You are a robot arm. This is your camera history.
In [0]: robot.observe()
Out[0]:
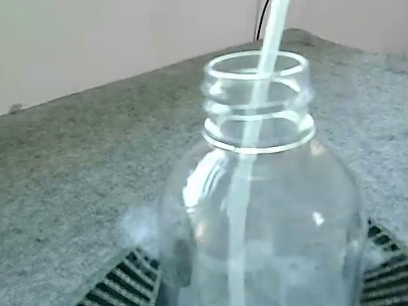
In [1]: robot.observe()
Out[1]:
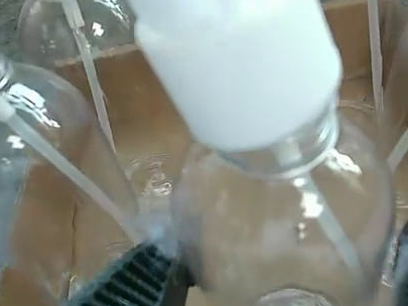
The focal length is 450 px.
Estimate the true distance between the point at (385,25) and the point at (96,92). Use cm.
12.6
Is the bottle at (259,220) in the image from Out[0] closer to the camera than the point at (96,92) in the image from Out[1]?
Yes.
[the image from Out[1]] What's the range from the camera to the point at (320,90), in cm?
6.0
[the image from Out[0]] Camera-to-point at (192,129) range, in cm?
46.2
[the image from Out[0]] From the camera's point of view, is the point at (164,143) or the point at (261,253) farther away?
point at (164,143)
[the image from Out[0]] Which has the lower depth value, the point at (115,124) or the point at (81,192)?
point at (81,192)
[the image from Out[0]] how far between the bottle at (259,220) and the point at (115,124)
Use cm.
38.7
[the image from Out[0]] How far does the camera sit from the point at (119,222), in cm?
33.6
